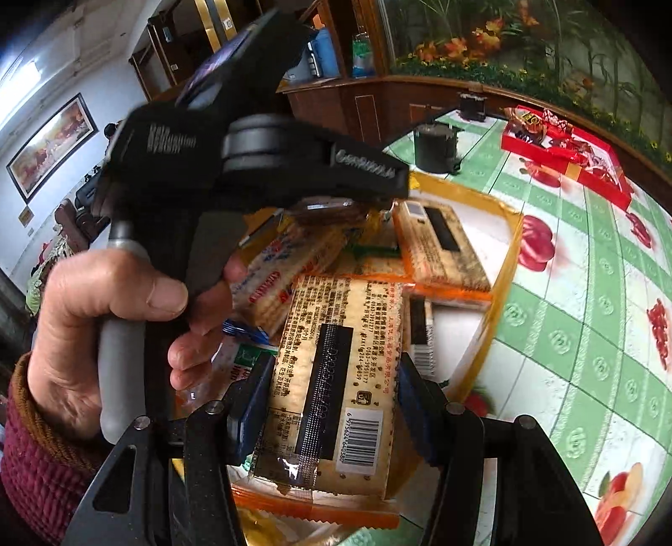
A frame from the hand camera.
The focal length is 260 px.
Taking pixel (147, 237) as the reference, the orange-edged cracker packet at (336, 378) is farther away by 0.033 m.
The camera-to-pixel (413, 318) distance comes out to 0.144 m.
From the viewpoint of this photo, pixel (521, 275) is 0.182 m away.
